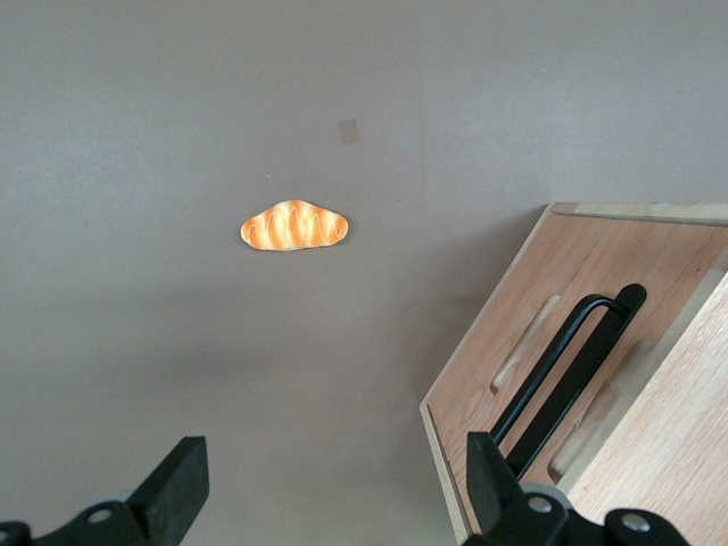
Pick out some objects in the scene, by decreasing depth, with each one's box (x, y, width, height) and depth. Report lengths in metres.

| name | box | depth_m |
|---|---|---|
| toy bread | [241, 200, 107, 51] | 0.547 |
| wooden drawer box | [421, 204, 307, 341] | 0.289 |

